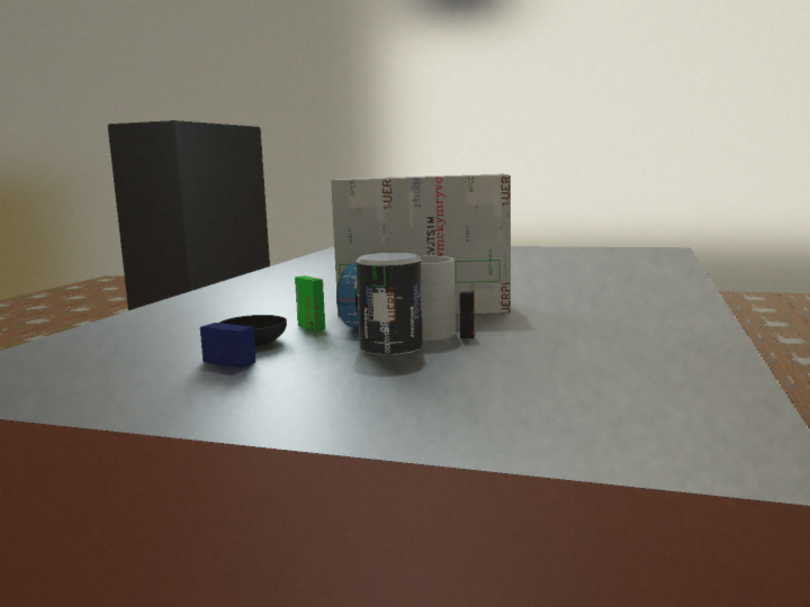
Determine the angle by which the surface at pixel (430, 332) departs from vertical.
1 degree
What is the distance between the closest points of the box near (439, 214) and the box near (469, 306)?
125 mm
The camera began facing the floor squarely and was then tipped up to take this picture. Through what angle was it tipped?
78 degrees
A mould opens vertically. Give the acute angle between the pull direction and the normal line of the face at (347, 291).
72 degrees
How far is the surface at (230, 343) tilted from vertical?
0 degrees
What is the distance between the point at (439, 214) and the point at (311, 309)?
221 mm
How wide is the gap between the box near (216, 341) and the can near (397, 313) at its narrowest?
119 mm
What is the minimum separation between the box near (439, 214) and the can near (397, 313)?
140 mm
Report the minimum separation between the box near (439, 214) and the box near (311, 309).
52 mm
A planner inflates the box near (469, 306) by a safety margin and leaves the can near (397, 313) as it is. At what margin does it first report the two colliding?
56 mm
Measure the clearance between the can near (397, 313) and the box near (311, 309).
104 mm
